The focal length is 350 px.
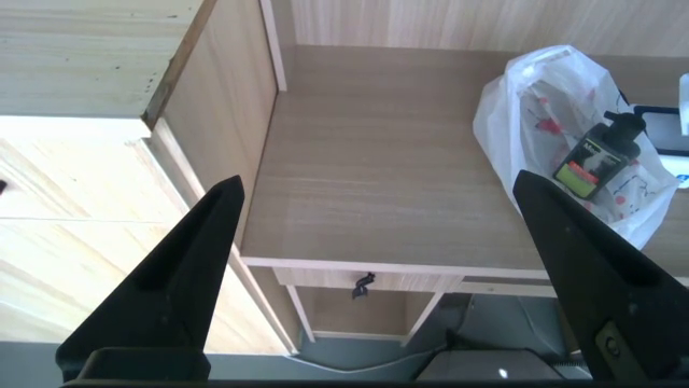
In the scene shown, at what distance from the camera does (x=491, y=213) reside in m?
0.503

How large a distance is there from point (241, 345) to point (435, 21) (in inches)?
33.64

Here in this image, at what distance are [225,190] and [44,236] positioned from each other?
0.430 m

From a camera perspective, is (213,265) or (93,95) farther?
(93,95)

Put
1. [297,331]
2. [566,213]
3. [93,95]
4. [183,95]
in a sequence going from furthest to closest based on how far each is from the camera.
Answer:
1. [297,331]
2. [183,95]
3. [93,95]
4. [566,213]

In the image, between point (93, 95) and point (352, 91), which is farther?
point (352, 91)

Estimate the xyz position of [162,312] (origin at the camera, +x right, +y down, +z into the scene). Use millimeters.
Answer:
(-41, 25, 80)

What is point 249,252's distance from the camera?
46.9 centimetres

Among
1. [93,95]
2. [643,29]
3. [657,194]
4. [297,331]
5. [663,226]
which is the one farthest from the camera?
[297,331]

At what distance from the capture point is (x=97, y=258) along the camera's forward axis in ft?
1.503

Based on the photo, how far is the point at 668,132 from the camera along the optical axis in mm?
513

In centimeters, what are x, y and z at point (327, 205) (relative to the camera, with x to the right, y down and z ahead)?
(-2.1, 0.4, 50.9)

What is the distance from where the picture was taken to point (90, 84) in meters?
0.264

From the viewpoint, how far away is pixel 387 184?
0.529 m

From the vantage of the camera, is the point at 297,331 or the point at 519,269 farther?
the point at 297,331

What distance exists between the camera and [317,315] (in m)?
1.010

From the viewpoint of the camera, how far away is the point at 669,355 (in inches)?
2.73

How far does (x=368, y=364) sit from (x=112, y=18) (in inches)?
39.65

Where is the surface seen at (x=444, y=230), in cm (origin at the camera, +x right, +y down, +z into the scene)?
(13.8, 3.8, 48.9)

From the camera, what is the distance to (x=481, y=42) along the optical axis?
2.268 feet

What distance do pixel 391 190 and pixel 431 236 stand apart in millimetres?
90

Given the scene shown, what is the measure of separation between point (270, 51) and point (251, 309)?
0.433 metres

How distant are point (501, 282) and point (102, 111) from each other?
0.537m
